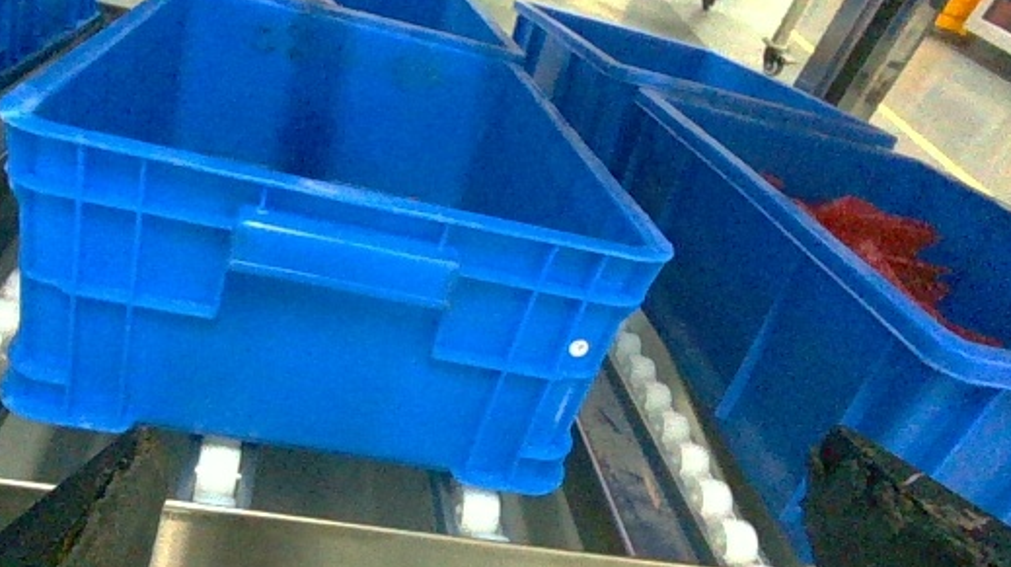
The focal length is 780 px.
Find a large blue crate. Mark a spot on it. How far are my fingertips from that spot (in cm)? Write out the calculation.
Where the fingertips would meet: at (474, 457), depth ≈ 10.1 cm
Large blue crate: at (324, 217), depth ≈ 34.8 cm
Forward = object depth − fingertip depth = 34.8 − 10.1 = 24.7 cm
Right of the fingertips ≈ -4.5 cm
Down from the fingertips ≈ -5.2 cm
Straight-line distance = √(forward² + right² + down²) = √(24.7² + (-4.5)² + (-5.2)²) = 25.6 cm
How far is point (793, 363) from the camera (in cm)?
50.5
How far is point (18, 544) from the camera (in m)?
0.08
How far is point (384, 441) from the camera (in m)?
0.42
